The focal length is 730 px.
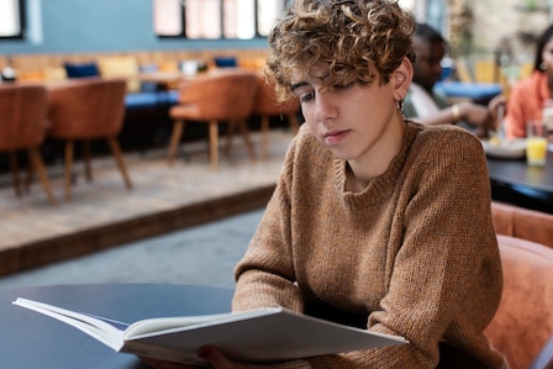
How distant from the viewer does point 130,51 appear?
9056 millimetres

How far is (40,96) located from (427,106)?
2.75 metres

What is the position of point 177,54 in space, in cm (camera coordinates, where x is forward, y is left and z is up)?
(926, 125, 163)

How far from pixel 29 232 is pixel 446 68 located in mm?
7269

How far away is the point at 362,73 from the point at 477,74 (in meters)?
10.1

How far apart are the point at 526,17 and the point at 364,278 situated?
12.7 metres

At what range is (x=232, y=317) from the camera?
2.43 ft

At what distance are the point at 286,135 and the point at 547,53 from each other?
5.50 metres

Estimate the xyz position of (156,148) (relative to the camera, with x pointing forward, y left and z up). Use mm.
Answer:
(7762, 1262, 377)

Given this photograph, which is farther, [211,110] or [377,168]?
[211,110]

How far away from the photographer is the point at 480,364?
3.23 ft

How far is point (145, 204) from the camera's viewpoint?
195 inches

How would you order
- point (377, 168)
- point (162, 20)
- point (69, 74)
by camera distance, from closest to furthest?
point (377, 168)
point (69, 74)
point (162, 20)

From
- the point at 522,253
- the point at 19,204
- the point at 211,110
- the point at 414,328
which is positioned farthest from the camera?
the point at 211,110

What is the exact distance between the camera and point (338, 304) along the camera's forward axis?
1.17 metres

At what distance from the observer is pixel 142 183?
18.8ft

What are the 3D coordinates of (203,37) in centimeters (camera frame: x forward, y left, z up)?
(1012, 101, 203)

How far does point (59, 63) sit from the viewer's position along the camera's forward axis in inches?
319

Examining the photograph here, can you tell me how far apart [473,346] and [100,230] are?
358cm

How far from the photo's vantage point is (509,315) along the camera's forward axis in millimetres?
1367

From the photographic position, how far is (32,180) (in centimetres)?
603

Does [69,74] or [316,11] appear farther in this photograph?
[69,74]

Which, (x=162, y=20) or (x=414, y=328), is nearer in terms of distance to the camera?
(x=414, y=328)
